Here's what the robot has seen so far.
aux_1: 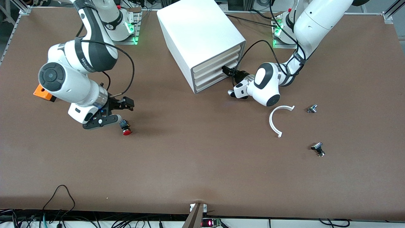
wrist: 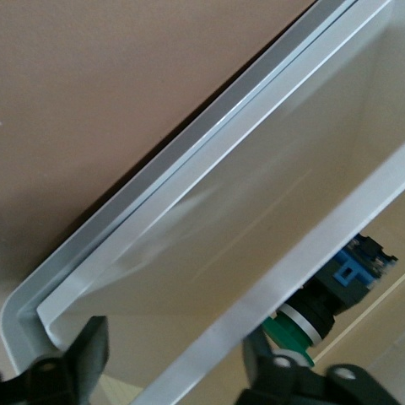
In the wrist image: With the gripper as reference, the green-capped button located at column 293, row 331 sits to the right.
